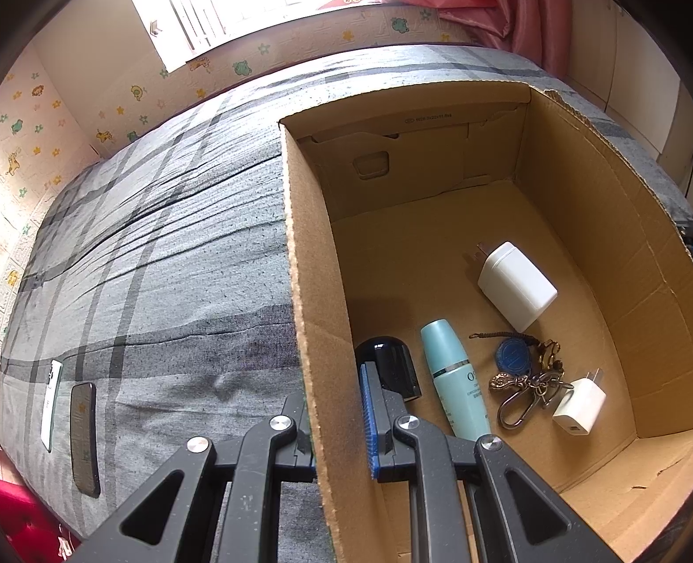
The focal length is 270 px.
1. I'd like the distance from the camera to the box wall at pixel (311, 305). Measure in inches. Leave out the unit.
3.7
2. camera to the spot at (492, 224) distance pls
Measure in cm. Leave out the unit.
21.4
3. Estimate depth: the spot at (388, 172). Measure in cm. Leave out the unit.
21.8
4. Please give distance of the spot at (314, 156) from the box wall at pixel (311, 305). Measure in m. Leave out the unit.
0.144
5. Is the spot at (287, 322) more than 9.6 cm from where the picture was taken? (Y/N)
Y.
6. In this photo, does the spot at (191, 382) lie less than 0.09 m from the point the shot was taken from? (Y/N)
N.
